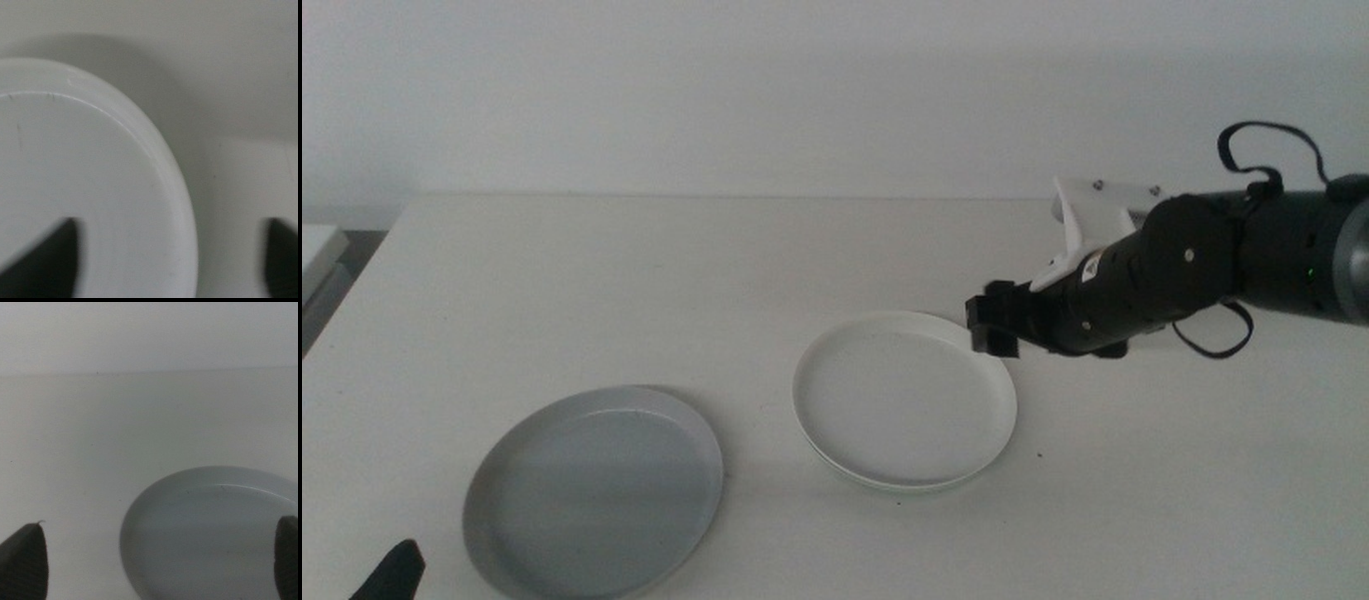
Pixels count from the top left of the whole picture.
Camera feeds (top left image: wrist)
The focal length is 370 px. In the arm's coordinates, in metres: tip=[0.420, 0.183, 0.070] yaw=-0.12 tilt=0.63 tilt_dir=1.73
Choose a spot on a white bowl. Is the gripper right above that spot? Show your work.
White bowl: at (8, 183)
Spot straight below the gripper: (186, 250)
Gap right in the picture: about -0.092 m
Gap up in the picture: about 0.034 m
Picture right, in the arm's axes = (cos(yaw), sin(yaw)) = (cos(-0.12), sin(-0.12)) = (0.993, -0.120)
Picture up, in the arm's axes = (-sin(yaw), cos(yaw)) = (0.120, 0.993)
Move = gap right * picture right + gap up * picture up = -0.092 * (0.993, -0.120) + 0.034 * (0.120, 0.993) = (-0.087, 0.045) m
New position = tip + move = (0.420, 0.183) + (-0.087, 0.045) = (0.333, 0.228) m
Distance to move = sqrt((-0.087)^2 + 0.045^2) = 0.098 m
Lined up (within 0.02 m)? 0.098 >= 0.02, so no
